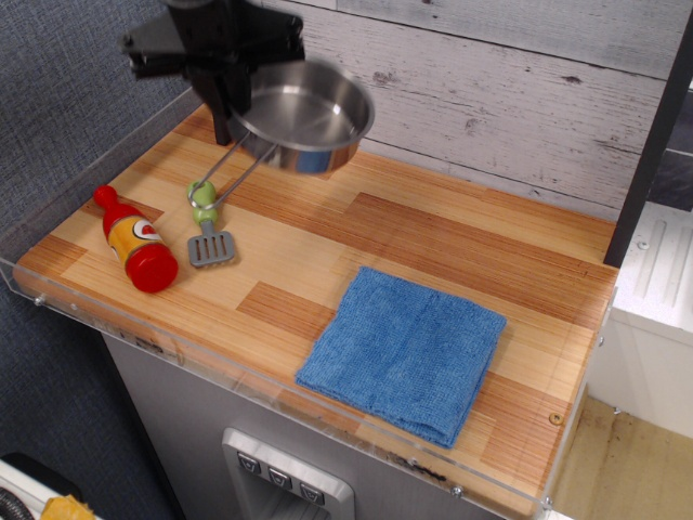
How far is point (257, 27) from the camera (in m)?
0.368
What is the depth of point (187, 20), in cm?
34.1
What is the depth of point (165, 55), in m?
0.387
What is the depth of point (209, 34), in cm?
35.3
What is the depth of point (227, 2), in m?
0.347
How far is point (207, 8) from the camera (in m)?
0.324
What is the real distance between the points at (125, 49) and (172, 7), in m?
0.061
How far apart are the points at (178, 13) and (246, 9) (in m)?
0.049
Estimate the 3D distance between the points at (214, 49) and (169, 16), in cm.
3.6
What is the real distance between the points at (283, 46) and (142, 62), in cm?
8.2
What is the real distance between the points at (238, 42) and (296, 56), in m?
0.038
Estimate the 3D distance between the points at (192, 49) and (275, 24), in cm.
4.8
